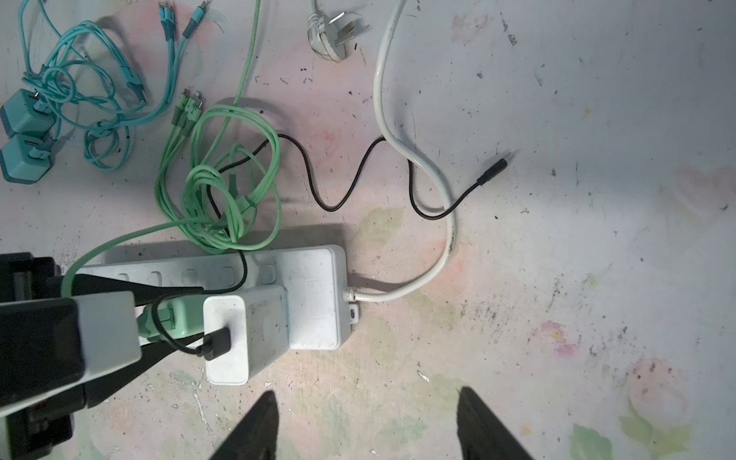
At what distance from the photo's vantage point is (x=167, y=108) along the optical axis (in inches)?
12.45

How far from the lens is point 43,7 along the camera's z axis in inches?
14.80

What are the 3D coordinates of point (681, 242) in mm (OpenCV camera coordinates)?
(211, 7, 196)

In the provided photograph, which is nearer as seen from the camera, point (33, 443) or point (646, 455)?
point (33, 443)

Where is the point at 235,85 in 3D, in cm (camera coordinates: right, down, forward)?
(-13.4, -13.6, 29.3)

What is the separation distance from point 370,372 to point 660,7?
0.329 metres

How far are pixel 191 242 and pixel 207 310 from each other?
0.467 ft

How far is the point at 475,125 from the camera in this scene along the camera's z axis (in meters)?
0.233

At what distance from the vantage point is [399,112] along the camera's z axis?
249mm

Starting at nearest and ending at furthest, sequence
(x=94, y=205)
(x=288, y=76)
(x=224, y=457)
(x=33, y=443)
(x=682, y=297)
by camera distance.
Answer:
(x=224, y=457) → (x=33, y=443) → (x=682, y=297) → (x=288, y=76) → (x=94, y=205)

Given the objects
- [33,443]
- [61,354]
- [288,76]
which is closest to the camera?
[61,354]

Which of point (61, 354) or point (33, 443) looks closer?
point (61, 354)

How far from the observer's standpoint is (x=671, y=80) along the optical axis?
20.1cm

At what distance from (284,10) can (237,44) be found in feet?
0.187

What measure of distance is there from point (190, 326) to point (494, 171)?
240 millimetres

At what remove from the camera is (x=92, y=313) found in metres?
0.112

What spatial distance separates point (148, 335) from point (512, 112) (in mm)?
297

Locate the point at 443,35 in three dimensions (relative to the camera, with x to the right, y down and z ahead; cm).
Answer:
(6.2, -14.9, 24.2)

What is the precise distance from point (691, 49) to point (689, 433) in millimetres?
241

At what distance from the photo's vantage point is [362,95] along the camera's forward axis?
0.845 feet

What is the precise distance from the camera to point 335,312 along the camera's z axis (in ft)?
0.738

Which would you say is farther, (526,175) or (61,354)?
(526,175)

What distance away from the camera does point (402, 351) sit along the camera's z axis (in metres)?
0.241
